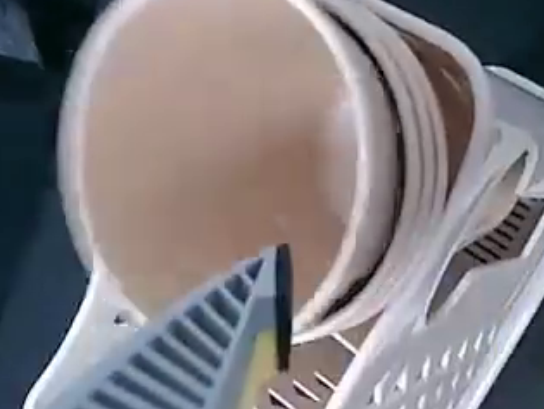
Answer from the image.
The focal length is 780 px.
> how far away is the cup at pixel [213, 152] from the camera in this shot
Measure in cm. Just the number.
20.2
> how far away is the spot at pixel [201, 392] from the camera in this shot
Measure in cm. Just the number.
10.3
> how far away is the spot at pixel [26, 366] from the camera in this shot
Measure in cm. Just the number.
45.7
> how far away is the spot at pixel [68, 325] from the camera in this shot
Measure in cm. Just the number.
43.9
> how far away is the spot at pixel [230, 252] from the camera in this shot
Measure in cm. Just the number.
20.2
